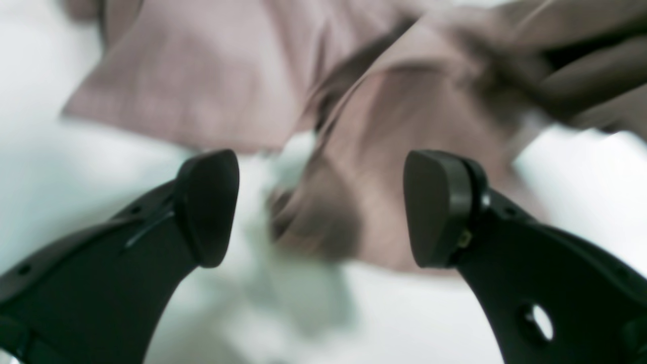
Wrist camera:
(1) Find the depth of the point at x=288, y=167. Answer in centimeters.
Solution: 15.1 centimeters.
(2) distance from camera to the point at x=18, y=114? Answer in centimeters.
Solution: 11.6 centimeters.
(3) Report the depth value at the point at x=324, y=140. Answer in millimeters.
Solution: 158 millimeters.
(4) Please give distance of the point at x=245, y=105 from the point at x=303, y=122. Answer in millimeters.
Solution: 37 millimeters.
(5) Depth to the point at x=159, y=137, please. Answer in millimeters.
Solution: 131 millimeters.
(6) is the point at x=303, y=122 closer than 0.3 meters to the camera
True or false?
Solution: True.
